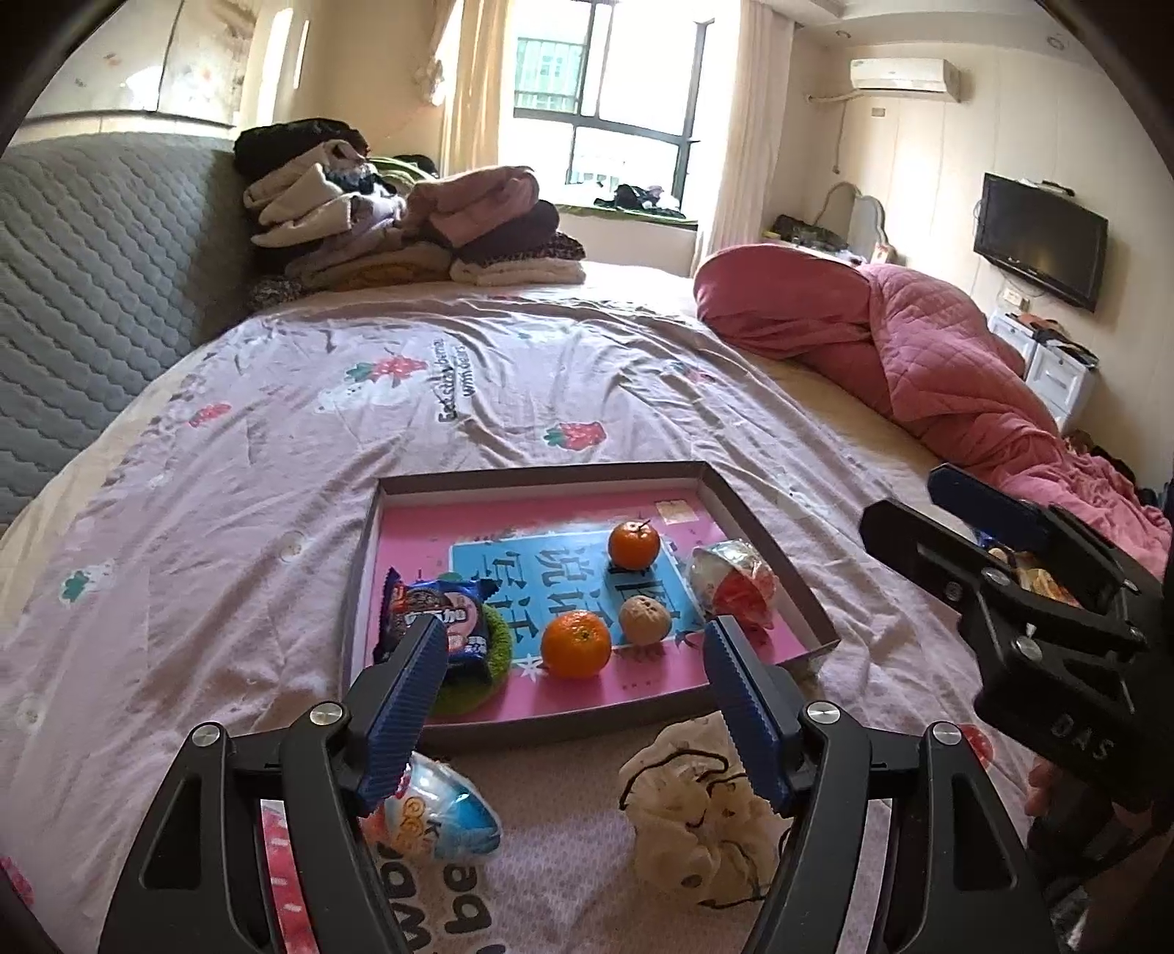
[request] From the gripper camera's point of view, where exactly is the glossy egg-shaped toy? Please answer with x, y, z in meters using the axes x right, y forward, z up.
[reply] [-0.059, 0.145, -0.124]
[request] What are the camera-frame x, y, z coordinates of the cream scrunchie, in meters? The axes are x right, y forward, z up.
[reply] [0.054, 0.166, -0.142]
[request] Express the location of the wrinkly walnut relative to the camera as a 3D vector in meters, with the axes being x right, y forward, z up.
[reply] [0.039, 0.267, -0.071]
